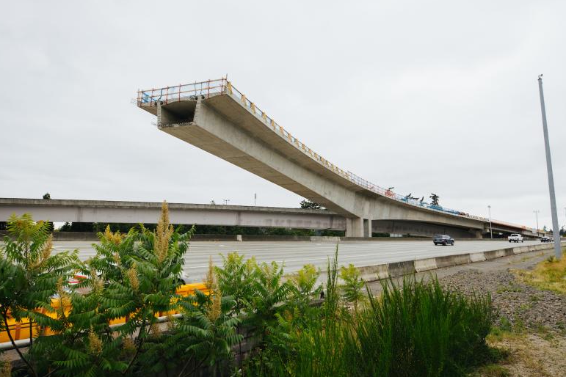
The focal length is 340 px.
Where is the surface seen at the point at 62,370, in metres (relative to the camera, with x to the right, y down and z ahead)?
(-1.78, 1.46, 2.65)

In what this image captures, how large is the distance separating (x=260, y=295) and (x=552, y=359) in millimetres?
4495

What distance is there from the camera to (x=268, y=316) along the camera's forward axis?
4.78m

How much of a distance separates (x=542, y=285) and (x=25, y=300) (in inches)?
572

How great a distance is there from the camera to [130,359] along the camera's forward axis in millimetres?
3521

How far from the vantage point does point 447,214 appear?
71859 millimetres

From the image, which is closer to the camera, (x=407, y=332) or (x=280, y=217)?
(x=407, y=332)

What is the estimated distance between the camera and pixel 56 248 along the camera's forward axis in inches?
847

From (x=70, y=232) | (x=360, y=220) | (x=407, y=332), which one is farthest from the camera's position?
(x=360, y=220)

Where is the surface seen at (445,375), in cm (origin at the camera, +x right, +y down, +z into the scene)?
(192, 222, 413)

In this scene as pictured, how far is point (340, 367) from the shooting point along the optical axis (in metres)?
2.97

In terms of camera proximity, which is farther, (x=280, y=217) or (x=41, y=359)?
(x=280, y=217)

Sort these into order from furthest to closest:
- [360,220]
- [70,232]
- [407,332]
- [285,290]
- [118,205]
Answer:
[360,220], [118,205], [70,232], [285,290], [407,332]

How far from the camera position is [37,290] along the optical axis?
2.82 meters

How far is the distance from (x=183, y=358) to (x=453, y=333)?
134 inches

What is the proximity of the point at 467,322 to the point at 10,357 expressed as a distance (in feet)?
19.6

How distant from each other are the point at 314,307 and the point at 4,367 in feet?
13.3

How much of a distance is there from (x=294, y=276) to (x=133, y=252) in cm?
265

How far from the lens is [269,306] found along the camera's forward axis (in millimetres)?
4772

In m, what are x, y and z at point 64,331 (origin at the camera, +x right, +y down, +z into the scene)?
(-1.91, 1.25, 2.89)

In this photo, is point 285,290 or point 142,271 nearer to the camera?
point 142,271

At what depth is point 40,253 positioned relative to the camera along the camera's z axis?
2.95 meters

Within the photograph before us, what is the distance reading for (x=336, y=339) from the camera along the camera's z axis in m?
3.02
